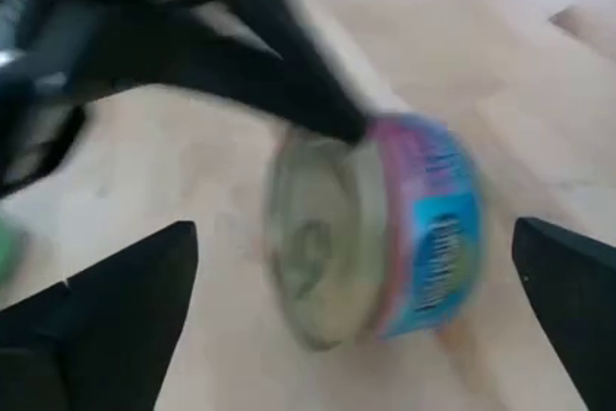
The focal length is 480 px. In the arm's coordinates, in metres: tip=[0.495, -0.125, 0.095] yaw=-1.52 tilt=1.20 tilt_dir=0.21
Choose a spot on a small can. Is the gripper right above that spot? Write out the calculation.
Small can: pixel (381, 228)
Where the gripper would land: (388, 296)
Offset right in the picture ~ 0.003 m
Offset up in the picture ~ 0.013 m
Picture right, in the arm's axes = (cos(yaw), sin(yaw)) = (cos(-1.52), sin(-1.52)) = (0.051, -0.999)
Picture up, in the arm's axes = (-sin(yaw), cos(yaw)) = (0.999, 0.051)
Move = offset right * picture right + offset up * picture up = 0.003 * (0.051, -0.999) + 0.013 * (0.999, 0.051) = (0.013, -0.002) m
New position = tip + move = (0.495, -0.125) + (0.013, -0.002) = (0.508, -0.127) m
Length of the move = sqrt(0.013**2 + (-0.002)**2) = 0.013 m
Lined up (within 0.02 m)? 0.013 < 0.02, so yes
